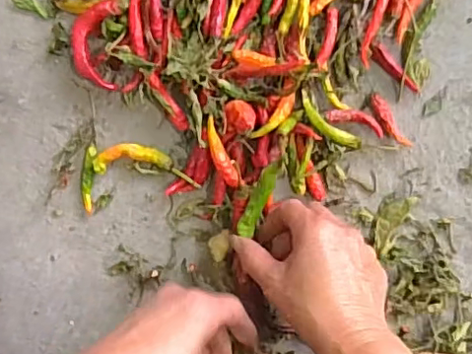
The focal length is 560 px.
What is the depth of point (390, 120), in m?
0.48
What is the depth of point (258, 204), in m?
0.45
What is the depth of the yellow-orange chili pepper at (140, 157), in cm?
51.2
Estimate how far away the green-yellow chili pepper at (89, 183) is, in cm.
51.9
